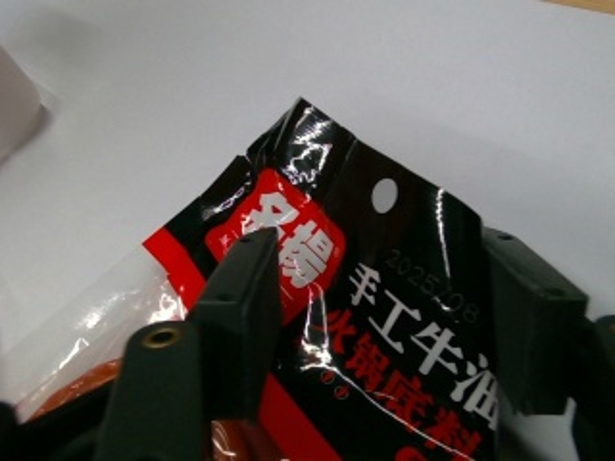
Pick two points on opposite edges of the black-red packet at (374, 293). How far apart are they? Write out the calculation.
Real size ≈ 4.6 cm
Edge pixels: (277, 357), (482, 224)
Size in the image = √((482 - 277)² + (357 - 224)²) = 244 px
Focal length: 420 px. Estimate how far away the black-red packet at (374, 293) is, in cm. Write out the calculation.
Depth = focal length · real size / size in the image = 420 · 4.6 / 244 = 7.9 cm
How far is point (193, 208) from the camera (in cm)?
11.7
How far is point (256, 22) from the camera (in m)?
0.207
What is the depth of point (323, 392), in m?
0.083
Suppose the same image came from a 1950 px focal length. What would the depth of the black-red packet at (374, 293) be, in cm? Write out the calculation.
Depth = focal length · real size / size in the image = 1950 · 4.6 / 244 = 36.8 cm
